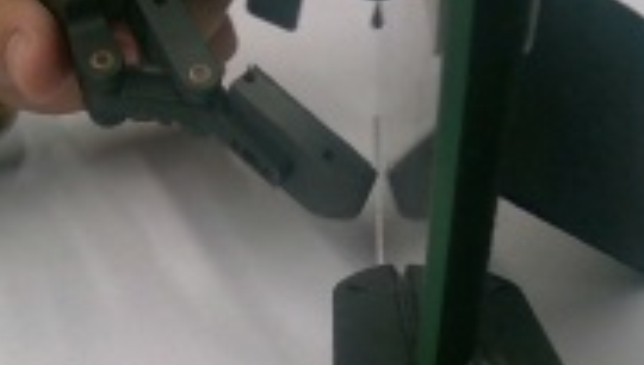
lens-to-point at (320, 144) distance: 8.1 inches
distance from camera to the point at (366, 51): 13.1 inches
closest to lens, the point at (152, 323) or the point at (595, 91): The point at (595, 91)
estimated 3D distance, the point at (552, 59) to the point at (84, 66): 4.7 inches
